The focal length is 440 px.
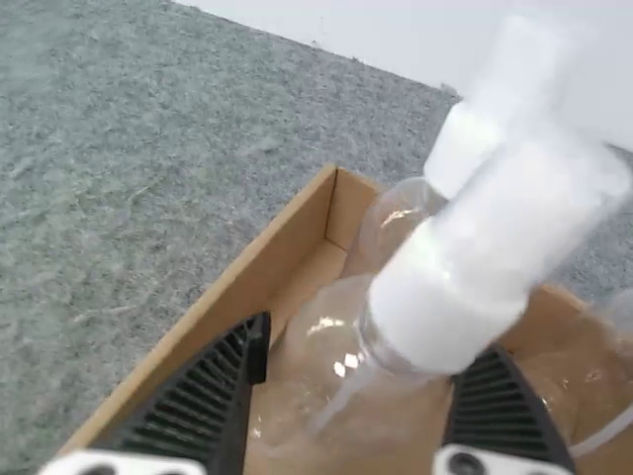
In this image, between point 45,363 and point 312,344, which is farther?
point 45,363

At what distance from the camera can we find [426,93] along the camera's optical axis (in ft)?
1.43

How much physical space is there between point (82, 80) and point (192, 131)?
0.329 feet

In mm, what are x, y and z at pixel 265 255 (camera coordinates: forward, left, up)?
(230, 31, -9)

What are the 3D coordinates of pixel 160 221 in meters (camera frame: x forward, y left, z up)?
(0.294, 0.108, 0.011)

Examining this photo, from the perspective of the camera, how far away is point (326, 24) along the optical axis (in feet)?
1.45

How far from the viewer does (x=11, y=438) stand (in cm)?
21.0

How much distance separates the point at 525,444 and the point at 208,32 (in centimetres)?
45.0

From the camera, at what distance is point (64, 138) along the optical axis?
0.32m

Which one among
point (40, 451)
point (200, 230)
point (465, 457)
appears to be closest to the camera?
point (465, 457)

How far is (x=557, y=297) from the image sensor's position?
0.834ft

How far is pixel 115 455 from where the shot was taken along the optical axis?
7.7 cm

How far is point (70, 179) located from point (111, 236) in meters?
0.06

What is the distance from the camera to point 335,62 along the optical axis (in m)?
0.44

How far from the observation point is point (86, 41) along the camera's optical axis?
1.284 ft

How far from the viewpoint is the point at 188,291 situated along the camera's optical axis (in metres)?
0.27

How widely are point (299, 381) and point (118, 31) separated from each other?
411mm

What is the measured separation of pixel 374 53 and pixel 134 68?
0.738 ft

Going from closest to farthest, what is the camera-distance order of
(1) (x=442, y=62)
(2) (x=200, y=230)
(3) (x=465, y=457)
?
(3) (x=465, y=457) → (2) (x=200, y=230) → (1) (x=442, y=62)

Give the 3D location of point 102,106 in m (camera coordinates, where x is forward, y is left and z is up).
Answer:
(0.348, 0.173, 0.102)

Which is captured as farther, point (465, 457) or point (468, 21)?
point (468, 21)

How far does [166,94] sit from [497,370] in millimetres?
352

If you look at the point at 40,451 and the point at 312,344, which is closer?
the point at 312,344
